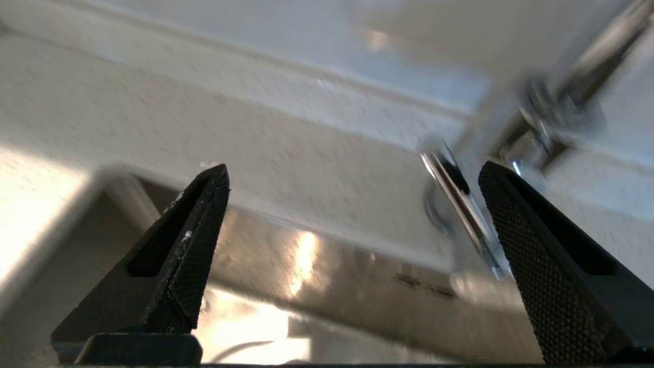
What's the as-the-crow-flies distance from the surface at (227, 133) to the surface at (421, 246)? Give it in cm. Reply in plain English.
My estimate is 17.5 centimeters.
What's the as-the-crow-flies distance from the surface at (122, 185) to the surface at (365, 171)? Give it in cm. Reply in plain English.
My estimate is 18.9 centimeters.
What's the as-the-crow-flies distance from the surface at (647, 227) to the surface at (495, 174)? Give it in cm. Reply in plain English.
My estimate is 25.5 centimeters.
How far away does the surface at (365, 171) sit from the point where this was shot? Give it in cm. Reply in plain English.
It's 26.7 centimeters away.
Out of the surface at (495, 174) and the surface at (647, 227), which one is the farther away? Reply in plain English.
The surface at (647, 227) is the farther one.
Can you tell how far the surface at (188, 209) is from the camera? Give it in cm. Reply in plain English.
Depth: 9.7 centimeters.
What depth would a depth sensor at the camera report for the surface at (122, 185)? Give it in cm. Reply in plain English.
The camera is 25.6 centimeters from the surface at (122, 185).
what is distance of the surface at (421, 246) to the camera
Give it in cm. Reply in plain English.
It's 23.4 centimeters away.
